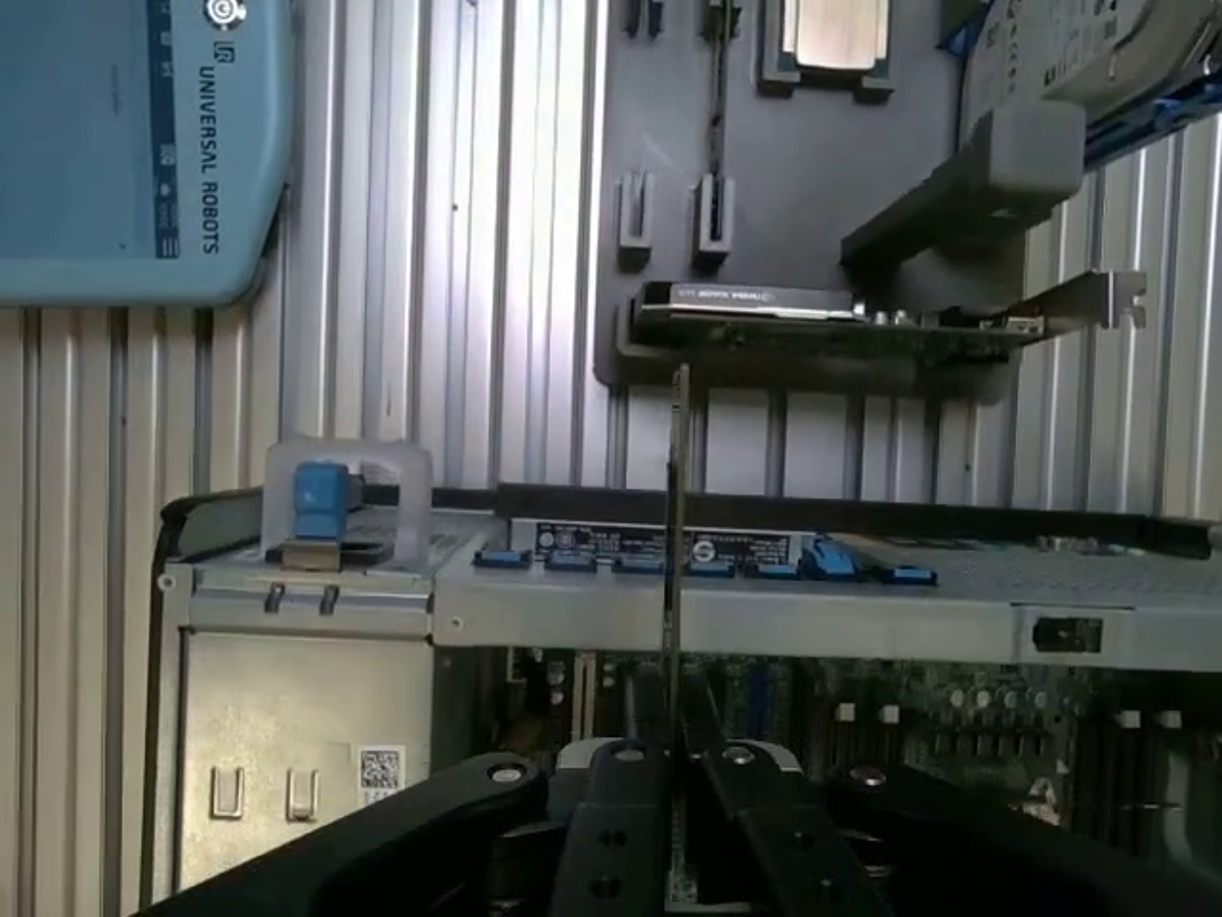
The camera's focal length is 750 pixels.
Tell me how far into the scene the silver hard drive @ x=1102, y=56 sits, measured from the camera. 266 mm
